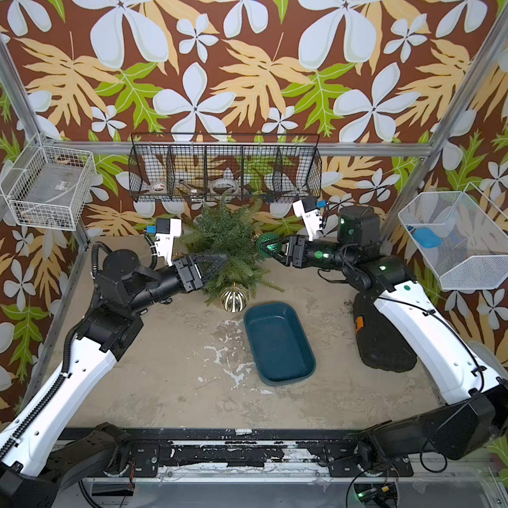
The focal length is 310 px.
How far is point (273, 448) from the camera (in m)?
0.778
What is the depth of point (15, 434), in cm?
39.3
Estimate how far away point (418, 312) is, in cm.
47.5
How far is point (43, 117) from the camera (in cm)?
89.7
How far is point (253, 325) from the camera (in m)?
0.987
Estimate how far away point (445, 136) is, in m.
0.913
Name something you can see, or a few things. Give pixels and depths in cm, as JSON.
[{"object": "gold ribbed ornament", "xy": [234, 299], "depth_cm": 75.4}, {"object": "white mesh basket", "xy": [467, 247], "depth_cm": 83.1}, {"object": "small green christmas tree", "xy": [223, 222], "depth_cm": 79.4}, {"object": "black wire basket", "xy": [207, 167], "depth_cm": 99.0}, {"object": "teal plastic tray", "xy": [280, 347], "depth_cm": 94.7}, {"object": "white wire basket", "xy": [46, 184], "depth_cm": 87.6}]
